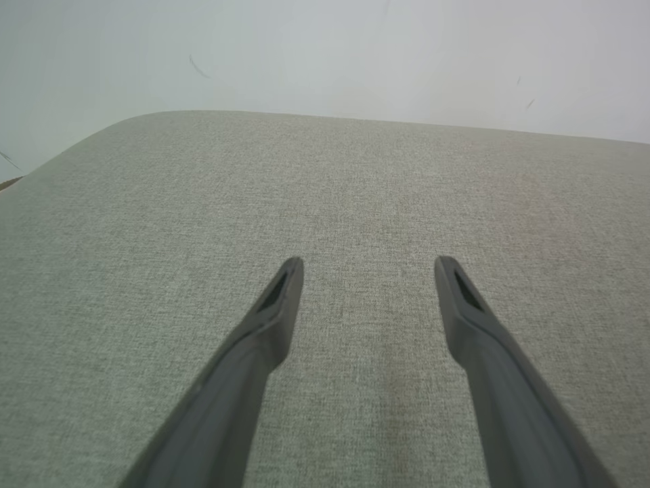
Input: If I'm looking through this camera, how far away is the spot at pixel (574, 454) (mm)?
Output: 48 millimeters
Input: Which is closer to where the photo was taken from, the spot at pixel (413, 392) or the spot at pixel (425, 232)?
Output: the spot at pixel (413, 392)
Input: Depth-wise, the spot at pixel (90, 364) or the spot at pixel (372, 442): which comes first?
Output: the spot at pixel (372, 442)
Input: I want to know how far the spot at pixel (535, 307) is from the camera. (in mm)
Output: 174 millimeters
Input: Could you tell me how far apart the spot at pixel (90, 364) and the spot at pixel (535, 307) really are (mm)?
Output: 230 millimeters
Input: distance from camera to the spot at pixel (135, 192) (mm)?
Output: 268 millimeters
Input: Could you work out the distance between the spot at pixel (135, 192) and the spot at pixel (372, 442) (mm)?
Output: 243 millimeters
